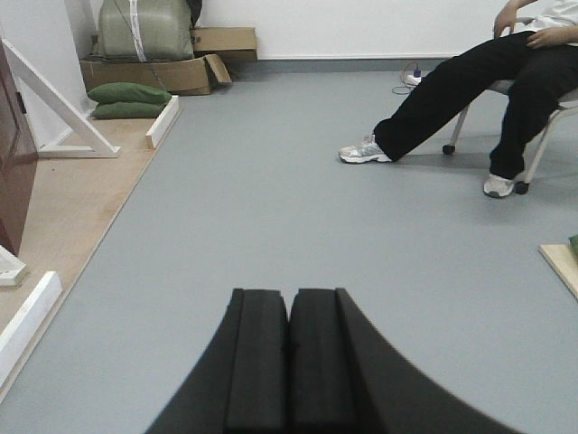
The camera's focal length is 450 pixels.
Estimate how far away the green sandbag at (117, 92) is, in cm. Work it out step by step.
Actual size ≈ 46.8 cm
Edge pixels: (88, 92), (169, 93)
Size in pixels = √((169 - 88)² + (93 - 92)²) = 81 px
Distance = focal length · actual size / size in pixels = 450 · 46.8 / 81 = 260.0 cm
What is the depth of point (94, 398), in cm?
112.5
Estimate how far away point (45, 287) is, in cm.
134.3
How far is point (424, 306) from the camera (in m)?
1.384
